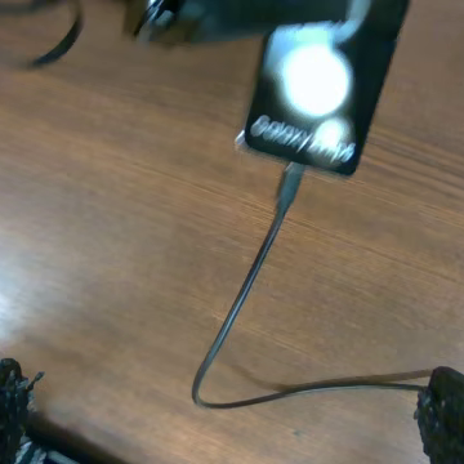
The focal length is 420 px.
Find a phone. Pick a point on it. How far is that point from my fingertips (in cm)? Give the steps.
Where the fingertips would meet: pixel (227, 384), depth: about 9.5 cm
Phone: pixel (325, 58), depth: about 21.3 cm
Ahead = object depth - fingertip depth = 21.3 - 9.5 = 11.8 cm
Right of the fingertips: about 5.0 cm
Down from the fingertips: about -12.3 cm
Straight-line distance = sqrt(ahead^2 + right^2 + down^2) = sqrt(11.8^2 + 5.0^2 + (-12.3)^2) = 17.8 cm
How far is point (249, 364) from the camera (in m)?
0.358
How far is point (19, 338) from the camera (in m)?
0.394
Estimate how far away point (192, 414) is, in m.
0.358
